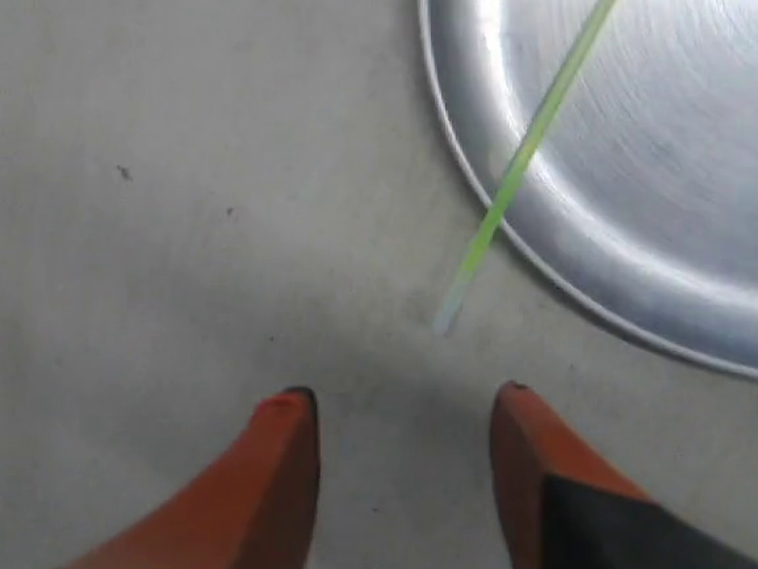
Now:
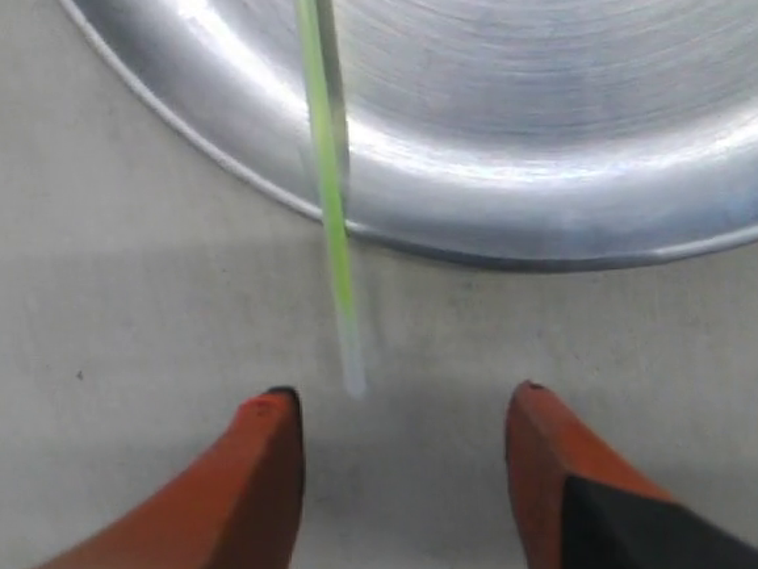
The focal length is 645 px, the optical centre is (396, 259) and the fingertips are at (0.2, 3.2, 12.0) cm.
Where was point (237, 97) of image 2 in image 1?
[480, 102]
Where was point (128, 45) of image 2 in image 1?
[437, 29]
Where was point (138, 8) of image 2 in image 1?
[458, 12]
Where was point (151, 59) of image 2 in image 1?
[446, 48]
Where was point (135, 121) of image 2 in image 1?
[396, 72]
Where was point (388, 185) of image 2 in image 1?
[533, 208]
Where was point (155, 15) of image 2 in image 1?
[465, 20]
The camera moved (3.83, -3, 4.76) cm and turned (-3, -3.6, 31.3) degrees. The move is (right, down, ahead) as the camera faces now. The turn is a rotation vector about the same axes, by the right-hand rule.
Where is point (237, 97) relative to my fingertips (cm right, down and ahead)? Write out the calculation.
Same point in image 1: (480, 102)
Lens distortion: small
Without the rotation = (480, 102) rotated by (3, 3.6, -31.3) degrees = (416, 34)
Parallax in x = 416 − 237 = 179 px
Pixels from centre = 416 − 396 = 20 px
Depth = (focal length × move right − pixels from centre × move ahead) ÷ parallax = (645 × 3.83 − 20 × 4.76) ÷ 179 = (2470.35 − 95.2) ÷ 179 = 2375.15 ÷ 179 = 13.3 cm
Right of the camera = (x − centre x) × depth ÷ focal length = (237 − 396) × 13.3 ÷ 645 = -3.3 cm
Down from the camera = (y − centre y) × depth ÷ focal length = (97 − 259) × 13.3 ÷ 645 = -3.3 cm
Offset = (right, down, depth) − fingertips = (-3.3, -3.3, 13.3) − (0.2, 3.2, 12.0) = (-3.5, -6.5, 1.3) cm
Would closing now pinch that exact spot? no
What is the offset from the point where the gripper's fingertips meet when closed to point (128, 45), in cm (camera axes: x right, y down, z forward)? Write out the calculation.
Same point in image 1: (437, 29)
Lens distortion: small
Without the rotation = (437, 29) rotated by (3, 3.6, -31.3) degrees = (340, -7)
Parallax in x = 340 − 128 = 212 px
Pixels from centre = 340 − 396 = -56 px
Depth = (focal length × move right − pixels from centre × move ahead) ÷ parallax = (645 × 3.83 − (-56) × 4.76) ÷ 212 = (2470.35 − (-266.56)) ÷ 212 = 2736.91 ÷ 212 = 12.9 cm
Right of the camera = (x − centre x) × depth ÷ focal length = (128 − 396) × 12.9 ÷ 645 = -5.4 cm
Down from the camera = (y − centre y) × depth ÷ focal length = (45 − 259) × 12.9 ÷ 645 = -4.3 cm
Offset = (right, down, depth) − fingertips = (-5.4, -4.3, 12.9) − (0.2, 3.2, 12.0) = (-5.6, -7.5, 0.9) cm
Would closing now pinch that exact spot? no
